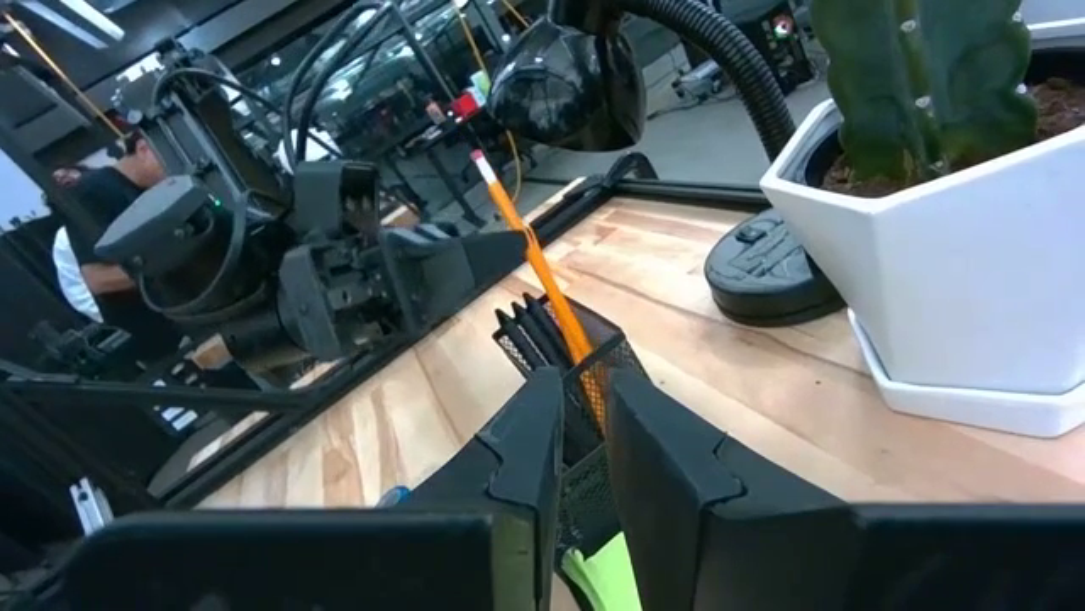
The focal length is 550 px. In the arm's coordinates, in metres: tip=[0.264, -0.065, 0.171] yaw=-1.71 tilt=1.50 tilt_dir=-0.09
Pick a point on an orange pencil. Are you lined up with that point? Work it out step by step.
Orange pencil: pixel (556, 302)
Spot straight below the gripper: below the picture
Gap right in the picture ≈ -0.041 m
Gap up in the picture ≈ 0.196 m
Picture right, in the arm's axes = (cos(yaw), sin(yaw)) = (cos(-1.71), sin(-1.71)) = (-0.139, -0.990)
Picture up, in the arm's axes = (-sin(yaw), cos(yaw)) = (0.990, -0.139)
Move = gap right * picture right + gap up * picture up = -0.041 * (-0.139, -0.990) + 0.196 * (0.990, -0.139) = (0.200, 0.013) m
Target = tip + move = (0.264, -0.065) + (0.200, 0.013) = (0.464, -0.052) m
Distance to move = sqrt(0.200^2 + 0.013^2) = 0.200 m
Lined up (within 0.02 m)? 0.200 >= 0.02, so no
